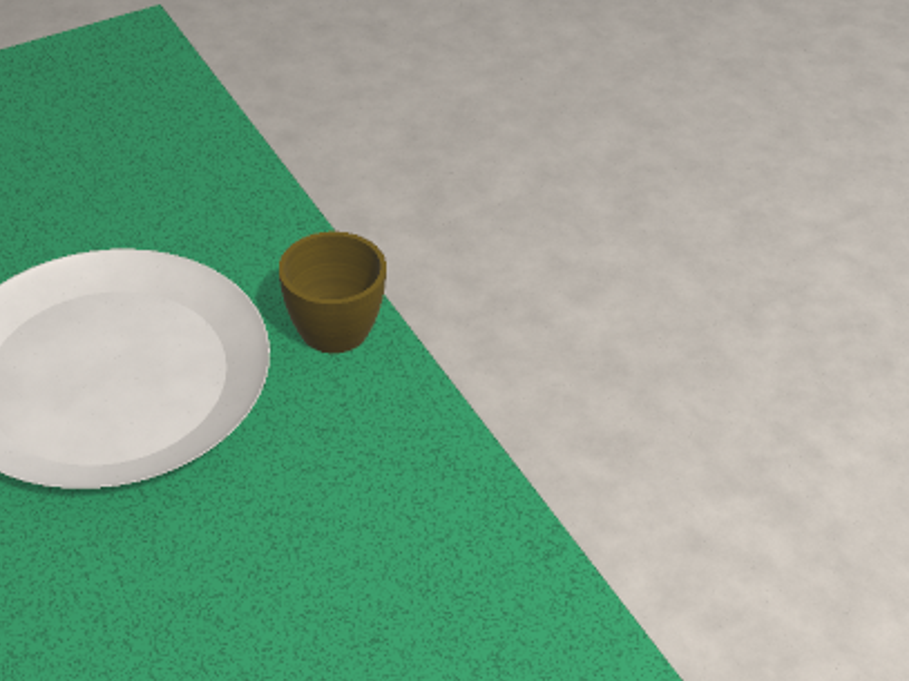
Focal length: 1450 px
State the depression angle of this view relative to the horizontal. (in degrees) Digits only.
45
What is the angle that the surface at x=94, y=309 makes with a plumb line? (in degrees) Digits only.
90
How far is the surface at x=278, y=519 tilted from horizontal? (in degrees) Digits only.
0
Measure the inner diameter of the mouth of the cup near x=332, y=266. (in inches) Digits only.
3
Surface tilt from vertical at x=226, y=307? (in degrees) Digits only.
66
